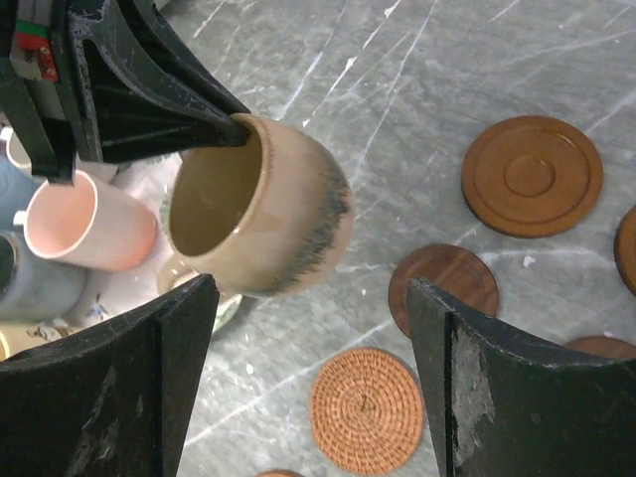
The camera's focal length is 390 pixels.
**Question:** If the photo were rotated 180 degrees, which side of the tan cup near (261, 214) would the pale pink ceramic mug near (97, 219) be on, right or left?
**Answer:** right

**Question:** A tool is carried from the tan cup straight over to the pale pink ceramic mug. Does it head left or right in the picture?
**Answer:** left

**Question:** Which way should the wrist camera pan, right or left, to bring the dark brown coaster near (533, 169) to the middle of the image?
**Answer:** right

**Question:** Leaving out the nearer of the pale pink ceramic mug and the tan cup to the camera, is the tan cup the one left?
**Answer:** no

